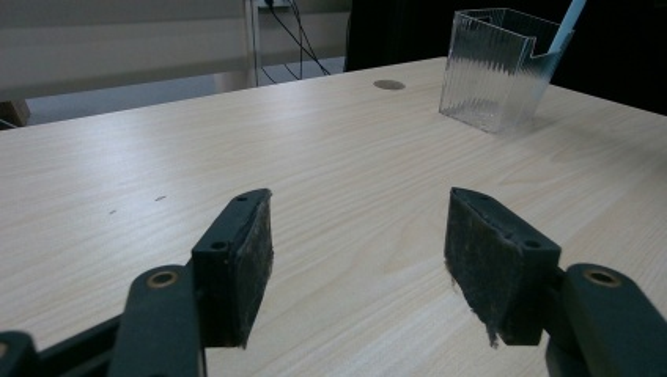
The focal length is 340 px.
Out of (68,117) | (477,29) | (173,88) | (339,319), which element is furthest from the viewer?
(173,88)

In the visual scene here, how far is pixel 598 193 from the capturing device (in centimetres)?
29.9

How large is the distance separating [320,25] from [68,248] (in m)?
1.724

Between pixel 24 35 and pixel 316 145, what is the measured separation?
1.333 meters

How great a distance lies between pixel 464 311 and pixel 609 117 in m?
0.434

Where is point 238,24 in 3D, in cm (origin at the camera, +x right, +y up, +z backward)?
(-42.0, 72.5, -149.6)

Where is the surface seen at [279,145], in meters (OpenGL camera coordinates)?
(-0.054, 0.043, -0.341)

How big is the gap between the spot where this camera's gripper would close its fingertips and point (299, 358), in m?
0.093

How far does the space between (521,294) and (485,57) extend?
355 mm

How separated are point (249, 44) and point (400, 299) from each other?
1.614 meters

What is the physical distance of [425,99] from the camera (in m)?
0.475

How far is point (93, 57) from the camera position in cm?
124.8

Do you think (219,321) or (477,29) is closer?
(219,321)

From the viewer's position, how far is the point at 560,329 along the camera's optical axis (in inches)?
2.52

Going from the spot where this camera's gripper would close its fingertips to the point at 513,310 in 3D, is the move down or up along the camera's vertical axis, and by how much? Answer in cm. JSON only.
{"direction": "down", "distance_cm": 1.8}

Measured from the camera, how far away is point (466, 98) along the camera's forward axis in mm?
396

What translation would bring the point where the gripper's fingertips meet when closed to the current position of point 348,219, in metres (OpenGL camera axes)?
(0.001, -0.015, -0.138)

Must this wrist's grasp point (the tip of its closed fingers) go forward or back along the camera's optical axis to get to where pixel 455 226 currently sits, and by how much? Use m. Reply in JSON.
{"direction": "back", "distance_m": 0.018}

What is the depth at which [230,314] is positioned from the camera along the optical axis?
0.231ft

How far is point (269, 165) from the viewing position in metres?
0.308

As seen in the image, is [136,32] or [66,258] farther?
[136,32]

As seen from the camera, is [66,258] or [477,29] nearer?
[66,258]

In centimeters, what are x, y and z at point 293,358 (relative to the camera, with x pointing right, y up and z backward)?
(-1.9, -8.2, -16.3)

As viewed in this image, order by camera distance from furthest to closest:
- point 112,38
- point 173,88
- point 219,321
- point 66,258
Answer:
point 173,88, point 112,38, point 66,258, point 219,321

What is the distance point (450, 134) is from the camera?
1.261ft

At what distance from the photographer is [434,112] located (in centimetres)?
44.0

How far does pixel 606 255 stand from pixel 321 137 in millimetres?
257
